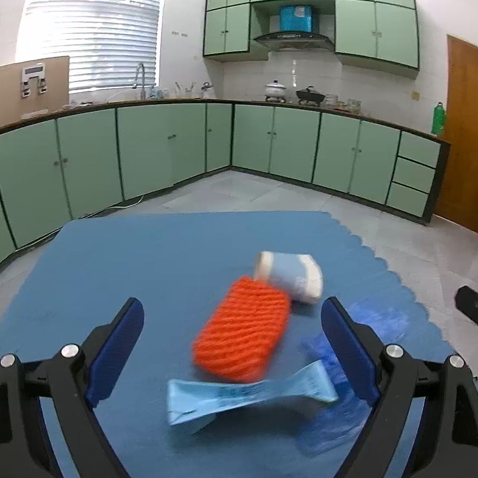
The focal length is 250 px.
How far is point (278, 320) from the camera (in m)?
0.219
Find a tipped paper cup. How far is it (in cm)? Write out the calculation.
Position in the image: (292, 274)
Edges: (256, 264), (323, 284)
Size in the image = sqrt((323 - 256)^2 + (284 - 264)^2) = 70 px
Real size: about 8.1 cm
Depth = focal length * real size / size in the image = 250 * 8.1 / 70 = 28.9 cm
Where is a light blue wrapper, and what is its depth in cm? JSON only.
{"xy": [247, 397], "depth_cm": 14.7}
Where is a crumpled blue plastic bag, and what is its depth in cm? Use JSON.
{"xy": [340, 416], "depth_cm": 14.7}
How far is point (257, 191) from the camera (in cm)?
217.4
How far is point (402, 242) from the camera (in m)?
1.474
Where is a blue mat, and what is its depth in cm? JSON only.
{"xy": [118, 270], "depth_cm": 32.5}
